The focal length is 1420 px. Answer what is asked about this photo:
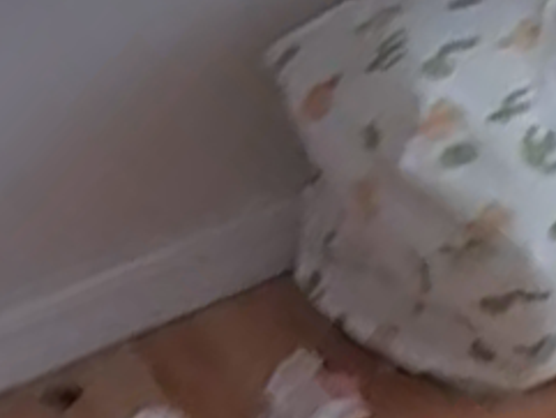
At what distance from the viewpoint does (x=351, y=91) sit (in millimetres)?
1451

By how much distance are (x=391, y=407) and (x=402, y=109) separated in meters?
0.383

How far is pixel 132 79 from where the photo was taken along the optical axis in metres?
1.631

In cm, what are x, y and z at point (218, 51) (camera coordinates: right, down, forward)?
(-7.0, -18.5, 168.8)

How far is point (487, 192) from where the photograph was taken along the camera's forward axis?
1411 mm

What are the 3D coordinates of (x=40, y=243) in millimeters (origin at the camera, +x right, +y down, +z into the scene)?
(-269, 39, 1658)

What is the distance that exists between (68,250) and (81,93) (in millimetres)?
211

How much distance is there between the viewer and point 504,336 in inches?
59.19

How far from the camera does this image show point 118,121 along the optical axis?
1.645 meters

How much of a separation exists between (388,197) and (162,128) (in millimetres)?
366

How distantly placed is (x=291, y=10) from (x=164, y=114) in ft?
0.636

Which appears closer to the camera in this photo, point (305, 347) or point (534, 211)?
point (534, 211)

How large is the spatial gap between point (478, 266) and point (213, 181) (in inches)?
18.60

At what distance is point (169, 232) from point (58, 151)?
0.231 m

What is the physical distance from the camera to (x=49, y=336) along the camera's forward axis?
171.1 centimetres

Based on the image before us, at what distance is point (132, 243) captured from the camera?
5.741 ft

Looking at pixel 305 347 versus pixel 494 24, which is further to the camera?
pixel 305 347

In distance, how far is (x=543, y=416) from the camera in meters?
1.562

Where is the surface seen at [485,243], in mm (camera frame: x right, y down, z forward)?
(206, 35, 1405)

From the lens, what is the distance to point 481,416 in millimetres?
1577

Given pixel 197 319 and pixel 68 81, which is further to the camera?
pixel 197 319
